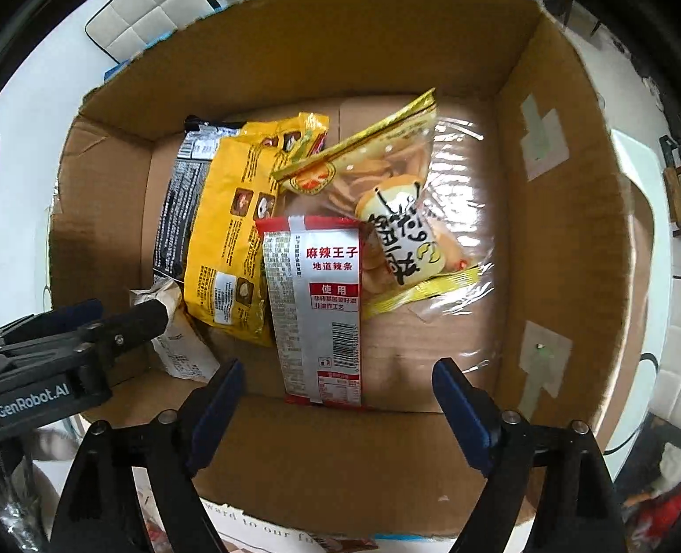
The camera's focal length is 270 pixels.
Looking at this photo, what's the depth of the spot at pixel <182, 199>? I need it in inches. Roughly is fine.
6 inches
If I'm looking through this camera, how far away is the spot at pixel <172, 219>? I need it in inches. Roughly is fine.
6 inches
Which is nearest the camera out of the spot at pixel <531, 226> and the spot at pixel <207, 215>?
The spot at pixel <531, 226>
